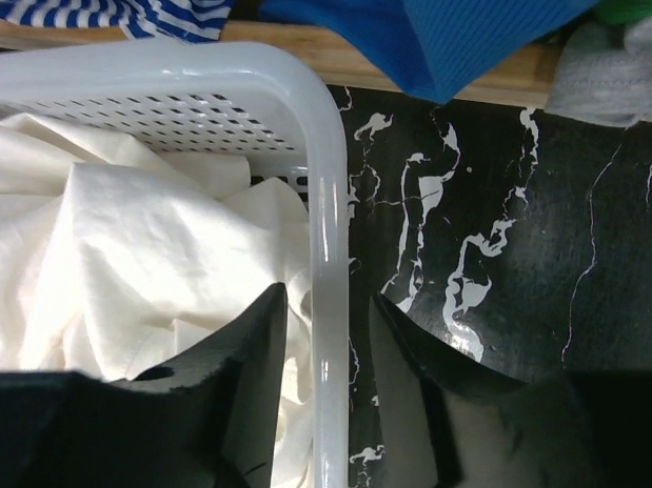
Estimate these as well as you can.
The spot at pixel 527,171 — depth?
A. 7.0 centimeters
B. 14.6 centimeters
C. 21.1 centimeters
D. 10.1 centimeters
C

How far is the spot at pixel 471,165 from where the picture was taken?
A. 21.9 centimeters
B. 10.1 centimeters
A

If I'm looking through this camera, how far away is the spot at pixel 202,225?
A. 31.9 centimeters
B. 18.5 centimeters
B

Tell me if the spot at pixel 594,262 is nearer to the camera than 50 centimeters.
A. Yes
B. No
A

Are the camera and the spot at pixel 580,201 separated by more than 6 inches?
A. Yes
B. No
A

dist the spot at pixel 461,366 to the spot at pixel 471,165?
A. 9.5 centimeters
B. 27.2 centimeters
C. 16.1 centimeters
C

